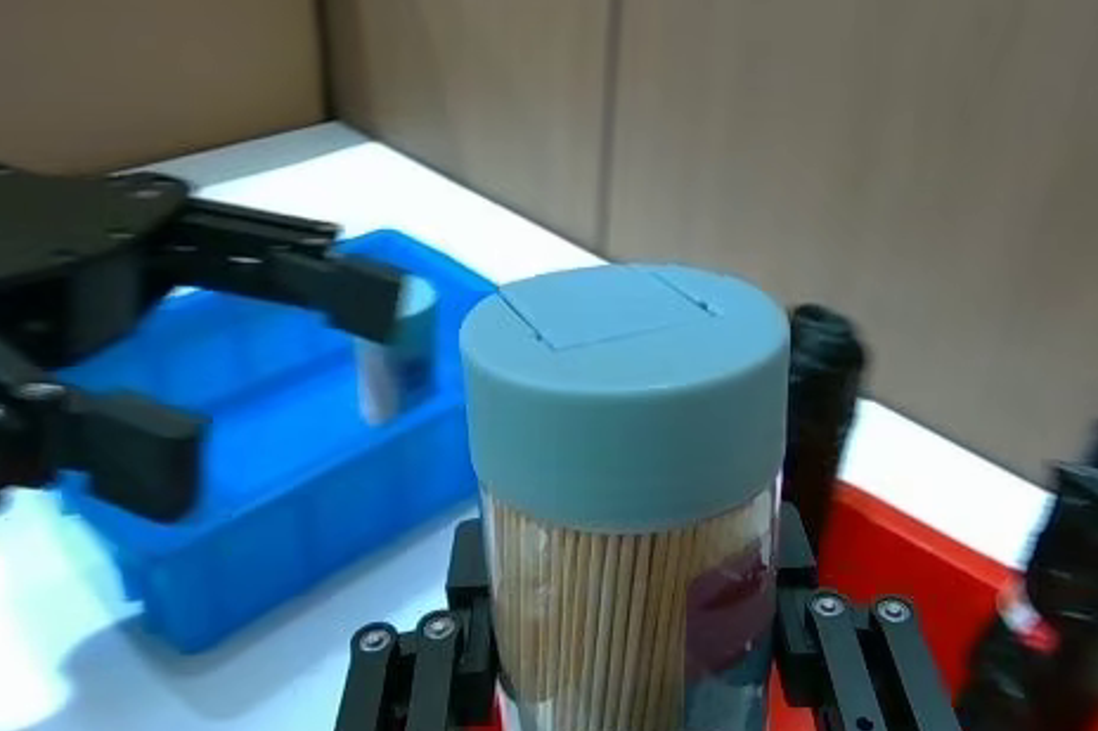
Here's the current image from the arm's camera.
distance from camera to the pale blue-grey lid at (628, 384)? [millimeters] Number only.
111
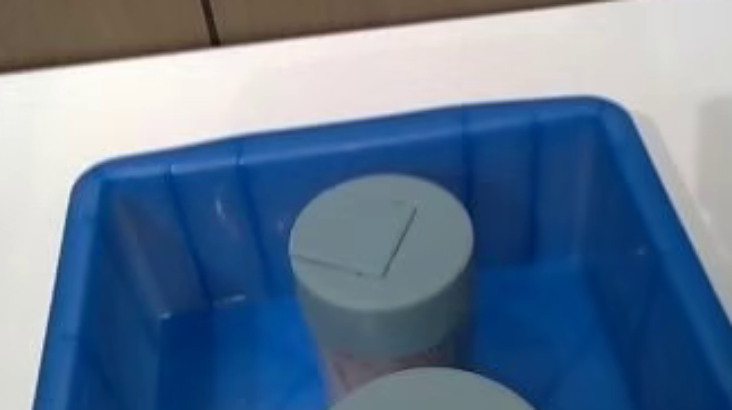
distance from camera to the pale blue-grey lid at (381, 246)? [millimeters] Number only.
225
